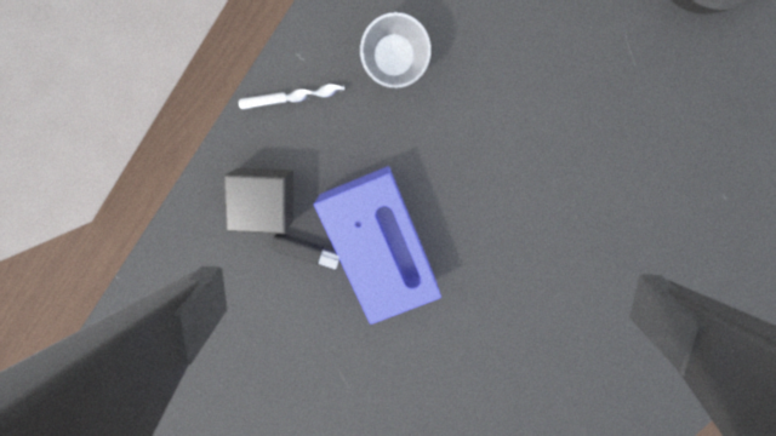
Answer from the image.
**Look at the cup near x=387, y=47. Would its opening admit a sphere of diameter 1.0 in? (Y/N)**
Y

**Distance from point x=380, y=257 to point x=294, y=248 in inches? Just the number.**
2.8

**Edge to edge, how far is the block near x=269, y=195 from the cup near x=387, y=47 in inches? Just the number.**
3.7

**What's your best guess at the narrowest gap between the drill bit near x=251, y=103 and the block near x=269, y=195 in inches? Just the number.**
1.7

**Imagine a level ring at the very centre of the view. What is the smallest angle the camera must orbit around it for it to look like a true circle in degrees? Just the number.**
16

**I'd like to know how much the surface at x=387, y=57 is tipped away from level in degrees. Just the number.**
0

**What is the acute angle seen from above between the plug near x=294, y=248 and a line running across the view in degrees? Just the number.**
19

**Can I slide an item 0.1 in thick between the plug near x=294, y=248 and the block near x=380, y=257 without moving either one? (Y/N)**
Y

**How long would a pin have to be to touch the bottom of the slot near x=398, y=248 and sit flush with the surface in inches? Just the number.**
0.9

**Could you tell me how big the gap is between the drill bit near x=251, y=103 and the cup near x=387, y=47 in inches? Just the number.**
0.9

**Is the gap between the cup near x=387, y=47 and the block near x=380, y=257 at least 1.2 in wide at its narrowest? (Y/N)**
Y

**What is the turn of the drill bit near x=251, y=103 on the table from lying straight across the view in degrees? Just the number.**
9

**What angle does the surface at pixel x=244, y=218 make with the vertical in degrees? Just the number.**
90

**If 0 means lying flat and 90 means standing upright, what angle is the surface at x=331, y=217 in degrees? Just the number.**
0

